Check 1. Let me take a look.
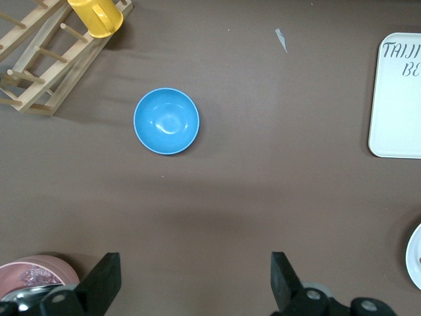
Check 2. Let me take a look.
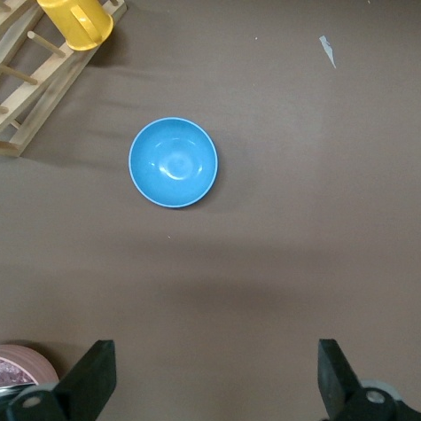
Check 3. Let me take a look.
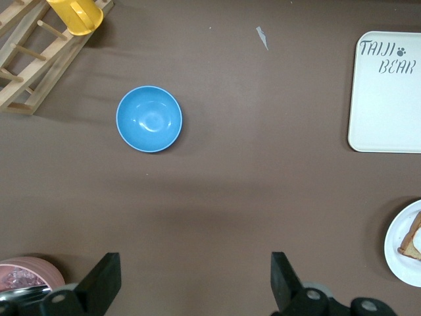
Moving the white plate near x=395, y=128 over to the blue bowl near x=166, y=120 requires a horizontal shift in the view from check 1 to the left.
